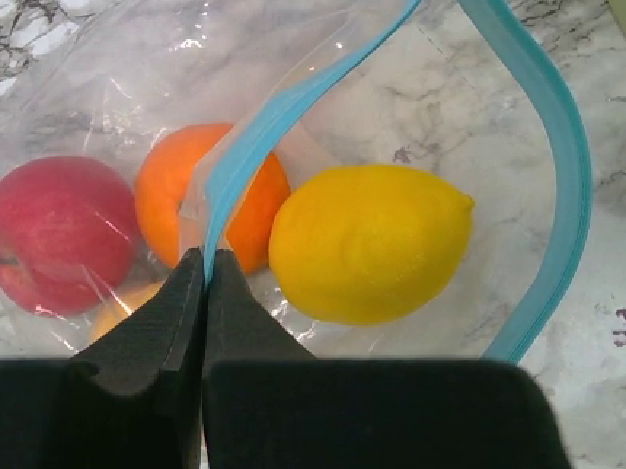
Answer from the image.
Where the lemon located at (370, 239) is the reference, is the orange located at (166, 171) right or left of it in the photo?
left
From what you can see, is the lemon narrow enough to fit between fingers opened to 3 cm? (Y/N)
N
